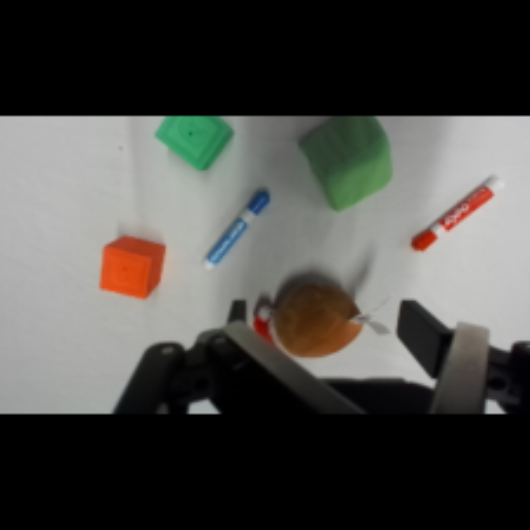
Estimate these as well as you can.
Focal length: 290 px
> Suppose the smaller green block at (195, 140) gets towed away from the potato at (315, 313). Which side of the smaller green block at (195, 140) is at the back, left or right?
Right
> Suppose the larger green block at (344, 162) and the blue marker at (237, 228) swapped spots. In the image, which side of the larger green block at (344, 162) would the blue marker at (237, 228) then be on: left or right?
Right
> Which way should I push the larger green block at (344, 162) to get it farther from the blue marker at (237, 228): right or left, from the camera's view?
Right
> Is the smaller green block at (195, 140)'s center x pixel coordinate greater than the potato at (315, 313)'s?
No
